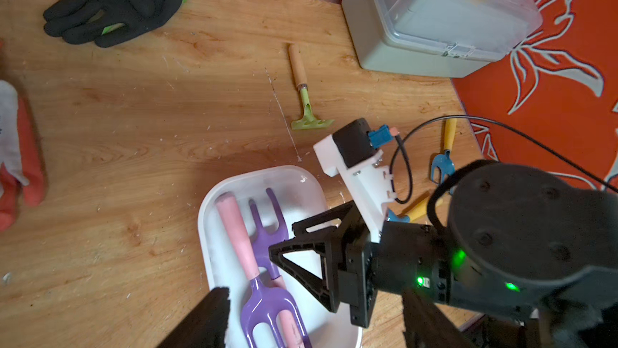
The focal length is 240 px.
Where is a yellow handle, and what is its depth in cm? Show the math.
Location: (451, 122)
Endpoints: (447, 150), (451, 118)
Span in pixels = √((451 − 447)² + (150 − 118)²) = 32 px
Real span ≈ 8.5 cm
Depth = focal length × real span ÷ span in pixels = 240 × 8.5 ÷ 32 = 63.8 cm
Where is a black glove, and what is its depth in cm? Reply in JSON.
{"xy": [121, 5], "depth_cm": 35.0}
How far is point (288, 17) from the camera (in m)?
0.514
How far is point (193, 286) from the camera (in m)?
0.299
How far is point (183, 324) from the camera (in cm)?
7.3
